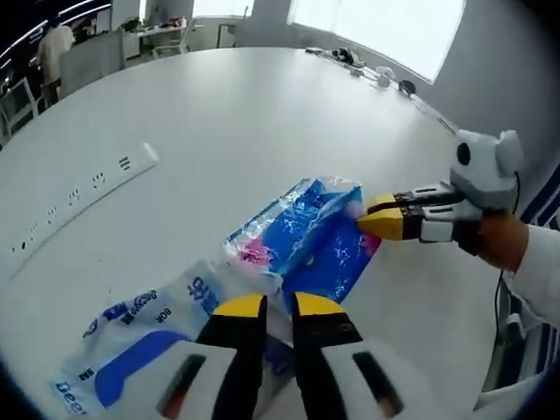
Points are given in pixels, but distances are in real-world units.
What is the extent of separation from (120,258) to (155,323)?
7.1 centimetres

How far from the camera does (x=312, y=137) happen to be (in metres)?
0.30

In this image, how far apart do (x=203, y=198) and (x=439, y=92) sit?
6.756ft

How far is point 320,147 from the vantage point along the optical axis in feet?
0.96

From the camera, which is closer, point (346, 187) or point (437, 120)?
point (346, 187)

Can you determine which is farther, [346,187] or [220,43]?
[220,43]

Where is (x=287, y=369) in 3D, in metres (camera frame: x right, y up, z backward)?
(0.005, -0.103, -0.102)

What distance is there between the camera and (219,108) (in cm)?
30.8

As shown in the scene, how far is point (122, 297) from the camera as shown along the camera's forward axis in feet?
0.39

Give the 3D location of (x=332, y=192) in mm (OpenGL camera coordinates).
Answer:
(53, 18, -203)

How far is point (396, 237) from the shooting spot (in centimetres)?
17.4

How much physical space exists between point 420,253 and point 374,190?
10.7 cm

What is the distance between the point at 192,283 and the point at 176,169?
0.457 feet

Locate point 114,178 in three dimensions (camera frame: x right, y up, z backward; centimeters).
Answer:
(-19.6, 3.6, -18.2)

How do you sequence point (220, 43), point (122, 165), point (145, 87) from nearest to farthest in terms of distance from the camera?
1. point (122, 165)
2. point (145, 87)
3. point (220, 43)

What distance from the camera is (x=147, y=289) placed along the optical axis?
13.1 centimetres

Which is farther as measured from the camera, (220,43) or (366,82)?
(220,43)

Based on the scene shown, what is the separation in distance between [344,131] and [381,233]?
0.23 m

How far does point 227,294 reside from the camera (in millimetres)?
120

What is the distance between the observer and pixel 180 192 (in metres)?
0.19

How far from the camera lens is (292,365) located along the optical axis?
104mm

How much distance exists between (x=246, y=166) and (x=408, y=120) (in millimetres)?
613

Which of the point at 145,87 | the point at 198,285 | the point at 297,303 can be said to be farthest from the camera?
the point at 145,87
